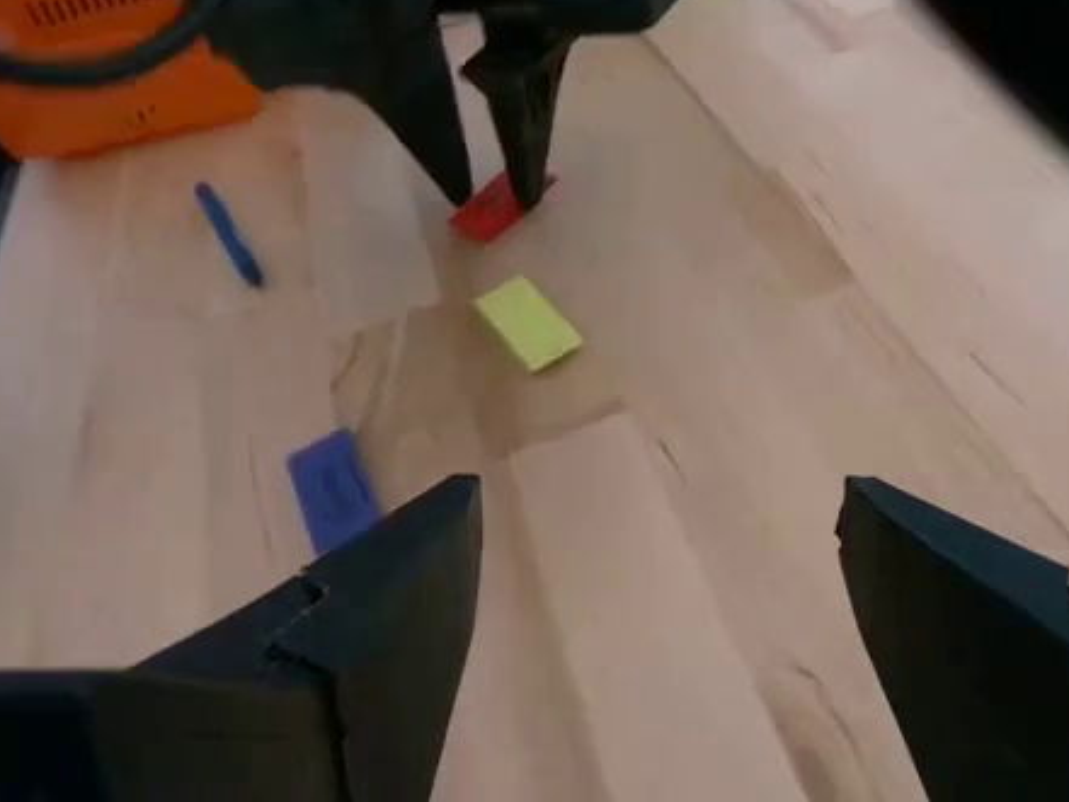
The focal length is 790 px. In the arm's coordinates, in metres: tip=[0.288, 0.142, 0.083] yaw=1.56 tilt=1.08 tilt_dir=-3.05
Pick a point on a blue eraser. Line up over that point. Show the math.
Blue eraser: pixel (335, 495)
Where the gripper would land: (716, 727)
Gap right in the picture ≈ -0.108 m
Gap up in the picture ≈ 0.069 m
Picture right, in the arm's axes = (cos(yaw), sin(yaw)) = (cos(1.56), sin(1.56)) = (0.011, 1.000)
Picture up, in the arm's axes = (-sin(yaw), cos(yaw)) = (-1.000, 0.011)
Move = gap right × picture right + gap up × picture up = -0.108 × (0.011, 1.000) + 0.069 × (-1.000, 0.011) = (-0.070, -0.107) m
Target = tip + move = (0.288, 0.142) + (-0.070, -0.107) = (0.218, 0.035) m
Distance to move = √((-0.070)² + (-0.107)²) = 0.128 m
Lined up to begin with (within 0.02 m)? 0.128 ≥ 0.02, so no
